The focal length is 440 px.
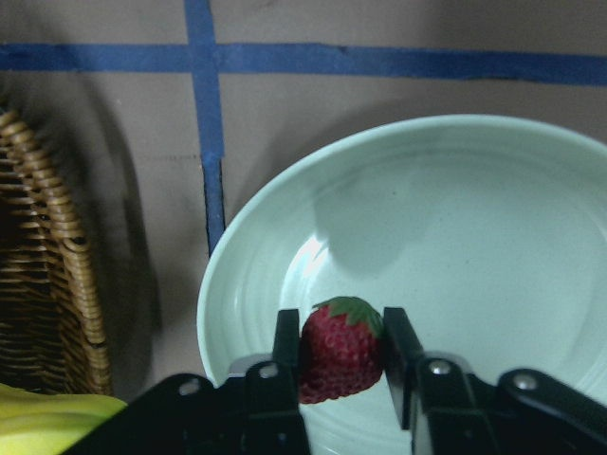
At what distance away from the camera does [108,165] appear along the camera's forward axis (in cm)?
18.4

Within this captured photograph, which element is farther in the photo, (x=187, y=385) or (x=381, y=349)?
(x=381, y=349)

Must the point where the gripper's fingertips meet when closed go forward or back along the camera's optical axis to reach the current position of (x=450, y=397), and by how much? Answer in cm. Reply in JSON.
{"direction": "back", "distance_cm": 6.1}

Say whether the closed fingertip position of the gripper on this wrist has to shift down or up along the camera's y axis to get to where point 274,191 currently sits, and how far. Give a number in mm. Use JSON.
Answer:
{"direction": "up", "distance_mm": 50}

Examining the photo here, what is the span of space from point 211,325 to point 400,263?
8.3 cm

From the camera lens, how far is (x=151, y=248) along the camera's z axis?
201 mm

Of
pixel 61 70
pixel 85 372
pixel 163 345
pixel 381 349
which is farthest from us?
pixel 163 345

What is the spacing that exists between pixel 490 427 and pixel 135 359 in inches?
7.86

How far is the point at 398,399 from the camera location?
13.1cm

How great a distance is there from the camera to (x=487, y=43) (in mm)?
148

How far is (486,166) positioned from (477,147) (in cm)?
1.0

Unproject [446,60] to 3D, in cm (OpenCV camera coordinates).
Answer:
(4.6, -5.7, 15.2)

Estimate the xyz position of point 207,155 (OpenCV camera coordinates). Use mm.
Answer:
(-41, -28, 177)

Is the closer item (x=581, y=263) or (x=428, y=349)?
(x=581, y=263)

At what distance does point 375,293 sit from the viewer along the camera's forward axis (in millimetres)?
193

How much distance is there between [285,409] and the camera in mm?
89

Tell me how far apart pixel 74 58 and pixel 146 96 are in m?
0.03

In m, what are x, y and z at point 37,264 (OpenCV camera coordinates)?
(-0.125, 0.018, 0.202)

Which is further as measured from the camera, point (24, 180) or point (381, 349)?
point (24, 180)

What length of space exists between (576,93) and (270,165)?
11.2cm

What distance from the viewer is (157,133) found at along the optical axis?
0.17m

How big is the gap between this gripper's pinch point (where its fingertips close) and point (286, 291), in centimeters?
4.2

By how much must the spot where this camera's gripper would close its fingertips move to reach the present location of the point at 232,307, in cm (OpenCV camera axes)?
(-4.5, -0.4, 3.1)

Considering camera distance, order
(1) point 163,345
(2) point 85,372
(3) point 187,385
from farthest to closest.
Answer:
(1) point 163,345 → (2) point 85,372 → (3) point 187,385

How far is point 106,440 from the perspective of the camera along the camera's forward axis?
8.7 centimetres

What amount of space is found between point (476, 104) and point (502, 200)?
36mm

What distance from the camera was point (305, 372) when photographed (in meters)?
0.14
